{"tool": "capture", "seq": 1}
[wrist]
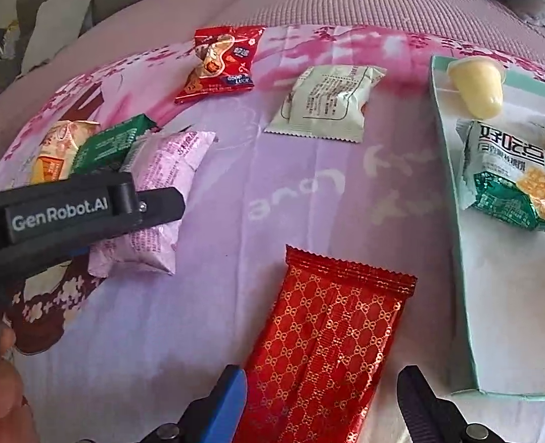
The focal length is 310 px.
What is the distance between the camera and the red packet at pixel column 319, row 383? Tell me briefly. It's 4.2 in away.
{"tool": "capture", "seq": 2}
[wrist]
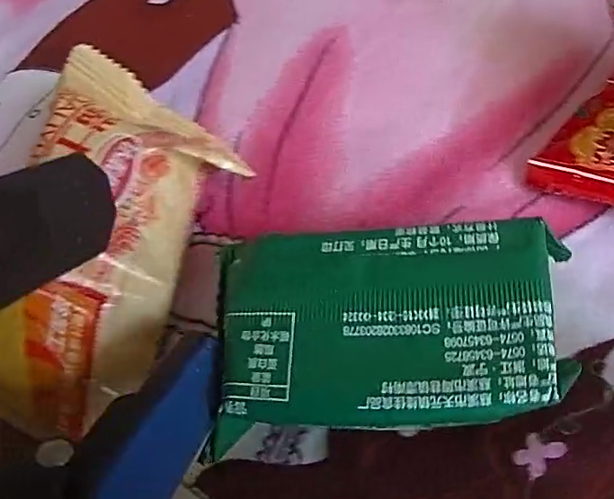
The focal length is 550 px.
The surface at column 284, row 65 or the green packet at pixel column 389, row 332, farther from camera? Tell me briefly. The surface at column 284, row 65 is the more distant one.
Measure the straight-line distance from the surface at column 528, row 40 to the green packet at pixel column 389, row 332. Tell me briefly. It's about 4.6 in.
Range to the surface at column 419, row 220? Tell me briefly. I'd say 5.5 in.
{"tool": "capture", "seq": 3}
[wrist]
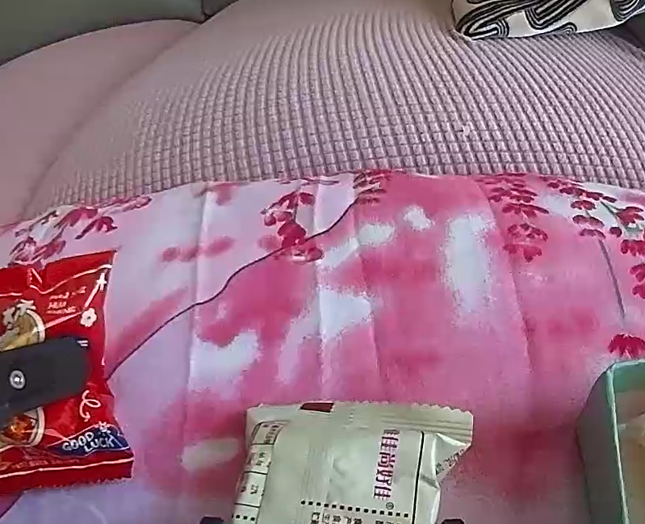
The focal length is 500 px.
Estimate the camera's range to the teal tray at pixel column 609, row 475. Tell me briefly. Maybe 3.9 in.
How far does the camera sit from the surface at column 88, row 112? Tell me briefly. 18.6 in.
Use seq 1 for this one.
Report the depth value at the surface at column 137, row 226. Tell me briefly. Depth: 4.0 in.
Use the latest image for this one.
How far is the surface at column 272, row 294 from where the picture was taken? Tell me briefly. Around 7.2 in.
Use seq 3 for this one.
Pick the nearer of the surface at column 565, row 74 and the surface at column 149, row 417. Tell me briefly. The surface at column 149, row 417 is closer to the camera.
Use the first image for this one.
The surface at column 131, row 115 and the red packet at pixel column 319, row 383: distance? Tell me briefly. roughly 11.0 in
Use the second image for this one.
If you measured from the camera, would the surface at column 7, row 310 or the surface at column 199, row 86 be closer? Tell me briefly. Should be the surface at column 7, row 310.
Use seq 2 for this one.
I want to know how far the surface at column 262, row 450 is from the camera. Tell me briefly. 4.8 in.
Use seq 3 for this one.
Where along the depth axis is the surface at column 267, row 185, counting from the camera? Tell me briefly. 9.5 in from the camera.
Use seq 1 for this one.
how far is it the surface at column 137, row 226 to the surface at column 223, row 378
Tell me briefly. The distance is about 2.4 in.
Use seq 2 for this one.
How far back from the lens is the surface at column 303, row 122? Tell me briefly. About 6.3 in.
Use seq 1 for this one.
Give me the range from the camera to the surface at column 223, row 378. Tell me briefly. 3.9 in, roughly.
